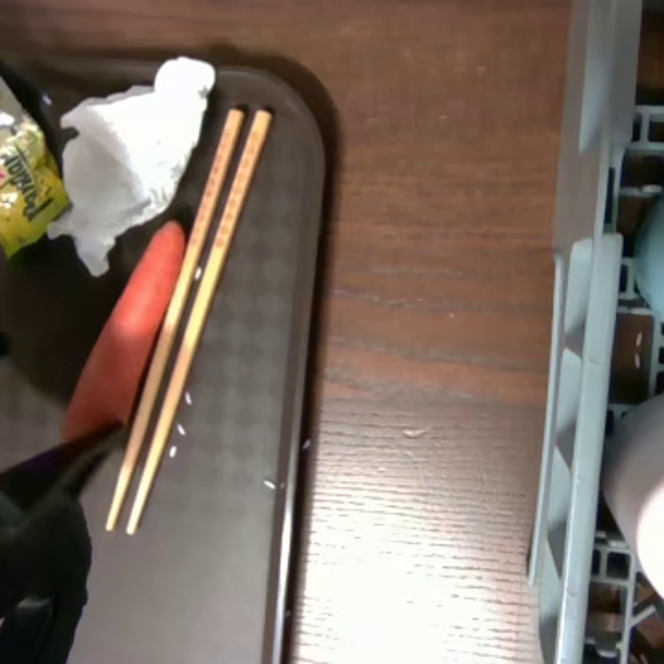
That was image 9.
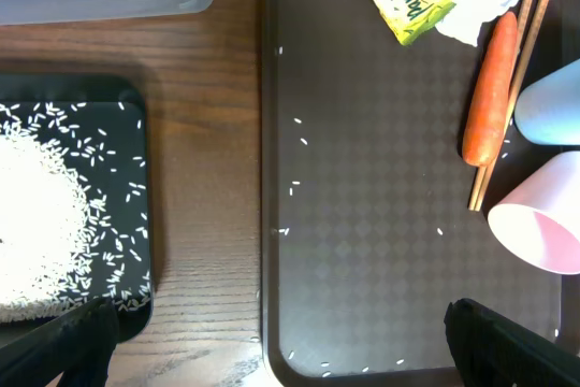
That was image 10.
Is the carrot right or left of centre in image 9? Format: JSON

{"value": "left"}

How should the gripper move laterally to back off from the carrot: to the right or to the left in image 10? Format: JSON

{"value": "left"}

